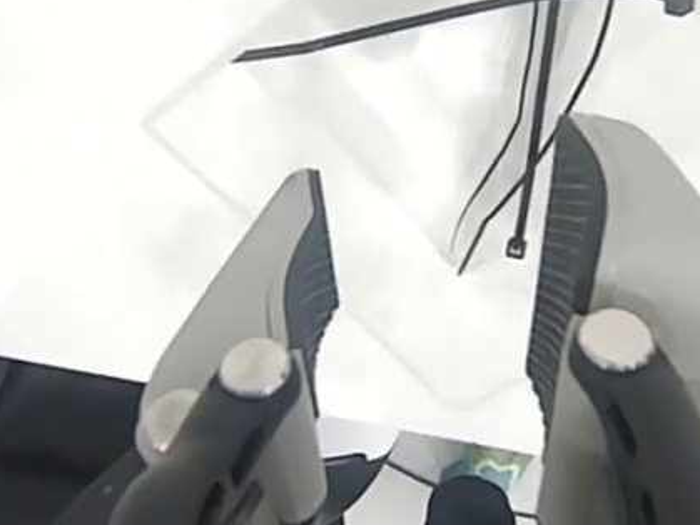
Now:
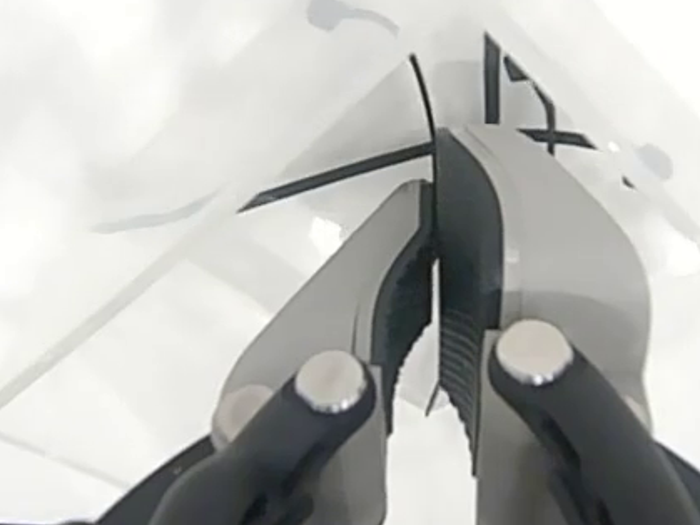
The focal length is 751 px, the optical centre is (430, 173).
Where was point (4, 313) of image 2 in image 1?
[139, 128]
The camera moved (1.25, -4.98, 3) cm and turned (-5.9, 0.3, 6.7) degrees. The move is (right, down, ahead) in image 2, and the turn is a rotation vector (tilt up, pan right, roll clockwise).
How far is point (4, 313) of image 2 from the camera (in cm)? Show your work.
In image 1: (139, 128)
Lens distortion: small
With the camera's turn undone = (139, 128) rotated by (5.9, -0.3, -6.7) degrees = (124, 85)
Disparity in y = 85 - 313 = -228 px
Pixels from centre = 85 - 173 = -88 px
Depth = (focal length * move down - pixels from centre * move ahead) / disparity = (751 * (-4.98) - (-88) * 3) / (-228) = (-3739.98 - (-264)) / (-228) = -3475.98 / (-228) = 15.2 cm
